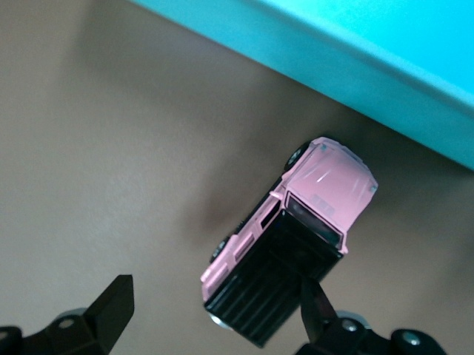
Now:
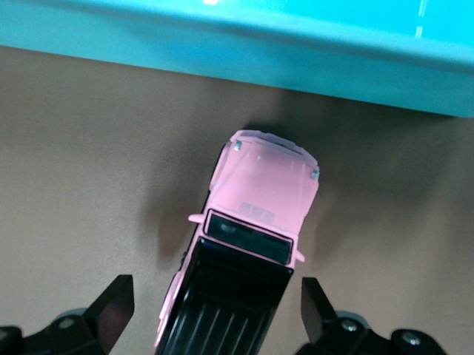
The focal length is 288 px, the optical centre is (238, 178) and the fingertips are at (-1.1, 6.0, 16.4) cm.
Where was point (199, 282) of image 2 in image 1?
[272, 243]
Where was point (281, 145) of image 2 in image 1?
[354, 158]
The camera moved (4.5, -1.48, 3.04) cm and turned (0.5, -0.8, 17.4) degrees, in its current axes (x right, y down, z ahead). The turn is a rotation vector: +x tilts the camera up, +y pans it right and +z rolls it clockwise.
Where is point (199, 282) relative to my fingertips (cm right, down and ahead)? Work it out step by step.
Same point in image 1: (272, 243)
Lens distortion: small
Corrected for the turn = (272, 243) rotated by (-0.5, 0.8, -17.4) degrees = (294, 232)
Parallax in x = 294 − 199 = 95 px
Pixels from centre = 294 − 238 = 56 px
Depth = (focal length × move right − pixels from centre × move ahead) / parallax = (288 × 4.5 − 56 × 3.04) / 95 = (1296 − 170.24) / 95 = 1125.76 / 95 = 11.9 cm
Right of the camera = (x − centre x) × depth / focal length = (199 − 238) × 11.9 / 288 = -1.6 cm
Down from the camera = (y − centre y) × depth / focal length = (282 − 178) × 11.9 / 288 = 4.3 cm
From the fingertips = (right, down, depth) − fingertips = (-1.6, 4.3, 11.9) − (-1.1, 6.0, 16.4) = (-0.5, -1.7, -4.5) cm
Would the fingertips close on that exact spot? no
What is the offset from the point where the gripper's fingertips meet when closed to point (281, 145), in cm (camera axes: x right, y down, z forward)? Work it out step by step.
Same point in image 1: (354, 158)
Lens distortion: small
Corrected for the turn = (354, 158) rotated by (-0.5, 0.8, -17.4) degrees = (348, 126)
Parallax in x = 348 − 281 = 67 px
Pixels from centre = 348 − 238 = 110 px
Depth = (focal length × move right − pixels from centre × move ahead) / parallax = (288 × 4.5 − 110 × 3.04) / 67 = (1296 − 334.4) / 67 = 961.6 / 67 = 14.4 cm
Right of the camera = (x − centre x) × depth / focal length = (281 − 238) × 14.4 / 288 = 2.2 cm
Down from the camera = (y − centre y) × depth / focal length = (145 − 178) × 14.4 / 288 = -1.6 cm
From the fingertips = (right, down, depth) − fingertips = (2.2, -1.6, 14.4) − (-1.1, 6.0, 16.4) = (3.3, -7.6, -2.0) cm
Would the fingertips close on that exact spot? no
